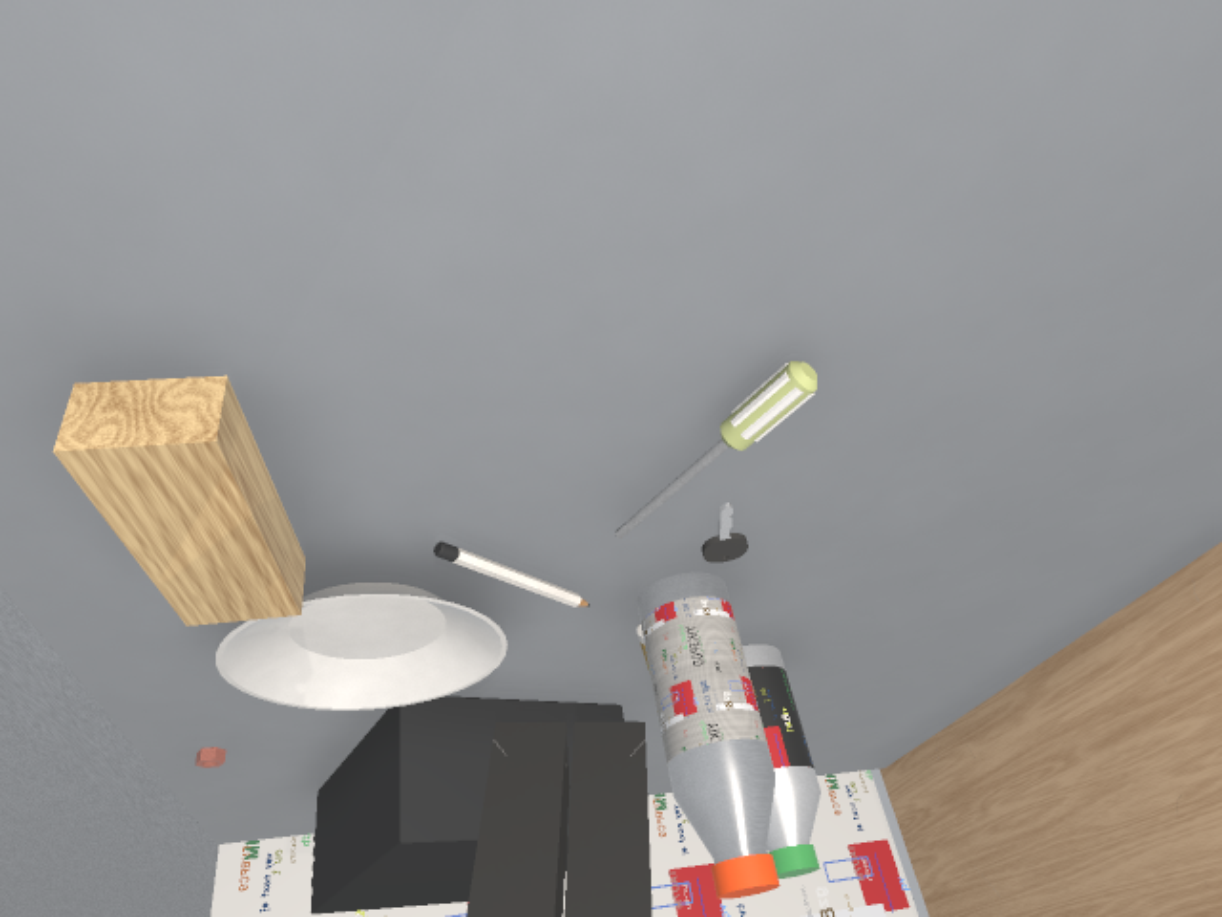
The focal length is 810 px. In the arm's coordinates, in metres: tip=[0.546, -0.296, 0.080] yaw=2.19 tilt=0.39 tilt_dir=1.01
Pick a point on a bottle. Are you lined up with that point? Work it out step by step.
Bottle: pixel (711, 726)
Spot straight below the gripper: (485, 42)
Offset right in the image ~ 0.068 m
Offset up in the image ~ -0.300 m
Image right, in the arm's axes = (cos(yaw), sin(yaw)) = (cos(2.19), sin(2.19)) = (-0.580, 0.814)
Image up, in the arm's axes = (-sin(yaw), cos(yaw)) = (-0.814, -0.580)
Move = offset right * image right + offset up * image up = 0.068 * (-0.580, 0.814) + (-0.300) * (-0.814, -0.580) = (0.205, 0.229) m
New position = tip + move = (0.546, -0.296) + (0.205, 0.229) = (0.751, -0.067) m
Distance to move = sqrt(0.205**2 + 0.229**2) = 0.307 m
Lined up (within 0.02 m)? 0.307 >= 0.02, so no
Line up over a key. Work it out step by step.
Key: pixel (724, 539)
Spot straight below the gripper: (485, 42)
Offset right in the image ~ 0.090 m
Offset up in the image ~ -0.262 m
Image right, in the arm's axes = (cos(yaw), sin(yaw)) = (cos(2.19), sin(2.19)) = (-0.580, 0.814)
Image up, in the arm's axes = (-sin(yaw), cos(yaw)) = (-0.814, -0.580)
Move = offset right * image right + offset up * image up = 0.090 * (-0.580, 0.814) + (-0.262) * (-0.814, -0.580) = (0.161, 0.225) m
New position = tip + move = (0.546, -0.296) + (0.161, 0.225) = (0.707, -0.071) m
Distance to move = sqrt(0.161**2 + 0.225**2) = 0.277 m
Lined up before moving (within 0.02 m)? 0.277 >= 0.02, so no
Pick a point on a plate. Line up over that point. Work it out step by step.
Plate: pixel (363, 650)
Spot straight below the gripper: (485, 42)
Offset right in the image ~ -0.112 m
Offset up in the image ~ -0.331 m
Image right, in the arm's axes = (cos(yaw), sin(yaw)) = (cos(2.19), sin(2.19)) = (-0.580, 0.814)
Image up, in the arm's axes = (-sin(yaw), cos(yaw)) = (-0.814, -0.580)
Move = offset right * image right + offset up * image up = -0.112 * (-0.580, 0.814) + (-0.331) * (-0.814, -0.580) = (0.334, 0.101) m
New position = tip + move = (0.546, -0.296) + (0.334, 0.101) = (0.880, -0.195) m
Distance to move = sqrt(0.334**2 + 0.101**2) = 0.349 m
Lined up before moving (within 0.02 m)? 0.349 >= 0.02, so no
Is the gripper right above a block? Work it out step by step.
Block: pixel (186, 495)
Spot straight below the gripper: (485, 42)
Offset right in the image ~ -0.123 m
Offset up in the image ~ -0.132 m
Image right, in the arm's axes = (cos(yaw), sin(yaw)) = (cos(2.19), sin(2.19)) = (-0.580, 0.814)
Image up, in the arm's axes = (-sin(yaw), cos(yaw)) = (-0.814, -0.580)
Move = offset right * image right + offset up * image up = -0.123 * (-0.580, 0.814) + (-0.132) * (-0.814, -0.580) = (0.179, -0.024) m
New position = tip + move = (0.546, -0.296) + (0.179, -0.024) = (0.725, -0.320) m
Distance to move = sqrt(0.179**2 + (-0.024)**2) = 0.181 m
Lined up (within 0.02 m)? 0.181 >= 0.02, so no
